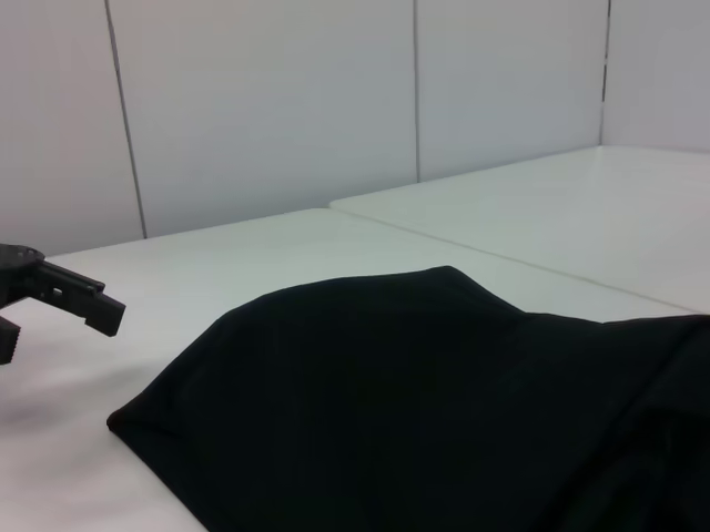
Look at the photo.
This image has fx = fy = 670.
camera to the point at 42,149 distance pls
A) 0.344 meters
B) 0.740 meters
B
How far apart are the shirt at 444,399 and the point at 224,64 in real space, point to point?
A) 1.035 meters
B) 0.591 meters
B
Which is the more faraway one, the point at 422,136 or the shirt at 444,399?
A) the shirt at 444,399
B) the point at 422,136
B
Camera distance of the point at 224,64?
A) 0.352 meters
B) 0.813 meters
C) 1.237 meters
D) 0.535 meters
B
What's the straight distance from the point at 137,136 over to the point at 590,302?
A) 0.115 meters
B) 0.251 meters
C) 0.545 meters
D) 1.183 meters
C
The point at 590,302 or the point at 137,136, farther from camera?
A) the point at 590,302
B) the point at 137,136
B
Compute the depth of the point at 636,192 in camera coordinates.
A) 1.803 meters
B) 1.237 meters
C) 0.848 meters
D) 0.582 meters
C
